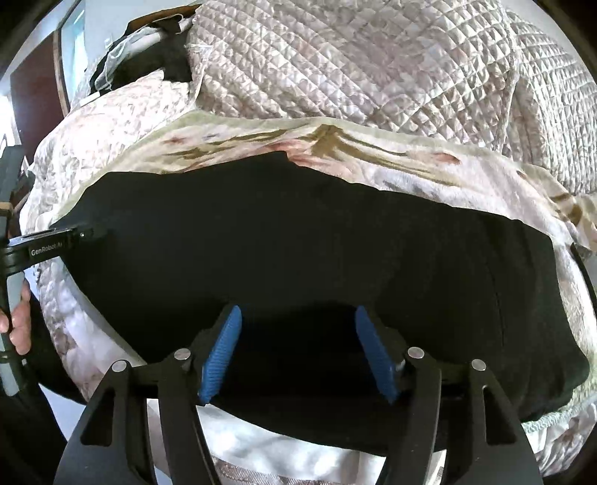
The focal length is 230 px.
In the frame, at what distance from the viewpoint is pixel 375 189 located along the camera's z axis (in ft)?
0.663

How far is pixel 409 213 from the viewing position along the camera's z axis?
0.559ft

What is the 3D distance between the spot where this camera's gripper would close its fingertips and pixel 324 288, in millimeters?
21

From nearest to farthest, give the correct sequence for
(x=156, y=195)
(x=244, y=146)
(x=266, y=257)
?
(x=266, y=257) → (x=156, y=195) → (x=244, y=146)

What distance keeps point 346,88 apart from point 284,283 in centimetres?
47.1

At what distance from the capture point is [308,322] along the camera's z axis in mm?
117

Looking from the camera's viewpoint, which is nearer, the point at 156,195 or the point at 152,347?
the point at 152,347

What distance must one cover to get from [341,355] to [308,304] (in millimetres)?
34

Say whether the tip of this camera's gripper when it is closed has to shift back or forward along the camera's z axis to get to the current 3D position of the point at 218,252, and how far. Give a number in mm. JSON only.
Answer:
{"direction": "forward", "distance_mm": 25}

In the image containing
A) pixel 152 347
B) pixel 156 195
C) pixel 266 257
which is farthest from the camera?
pixel 156 195

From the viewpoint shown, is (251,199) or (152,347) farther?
(251,199)

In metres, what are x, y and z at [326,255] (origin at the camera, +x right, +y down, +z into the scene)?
(0.018, 0.003, 0.144)

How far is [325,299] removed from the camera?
12.5cm

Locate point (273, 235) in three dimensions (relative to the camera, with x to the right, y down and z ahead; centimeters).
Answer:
(-1.7, -1.0, 16.0)

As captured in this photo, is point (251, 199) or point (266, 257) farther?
point (251, 199)

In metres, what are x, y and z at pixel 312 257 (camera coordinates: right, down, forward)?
(0.009, 0.004, 0.145)

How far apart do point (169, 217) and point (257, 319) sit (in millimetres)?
131

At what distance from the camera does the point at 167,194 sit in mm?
215

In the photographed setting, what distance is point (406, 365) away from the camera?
2.58 inches

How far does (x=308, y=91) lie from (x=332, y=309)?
1.614 ft

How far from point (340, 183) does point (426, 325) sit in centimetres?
15.1

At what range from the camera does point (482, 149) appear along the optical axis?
1.013 ft

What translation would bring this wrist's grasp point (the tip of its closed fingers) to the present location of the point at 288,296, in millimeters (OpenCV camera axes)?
(-6, -10, -1)

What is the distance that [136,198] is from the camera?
219 mm

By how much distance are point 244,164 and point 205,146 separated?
176 millimetres

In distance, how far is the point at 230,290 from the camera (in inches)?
5.26

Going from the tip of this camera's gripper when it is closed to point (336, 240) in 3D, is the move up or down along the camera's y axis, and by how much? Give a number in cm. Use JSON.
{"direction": "up", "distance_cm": 4.3}
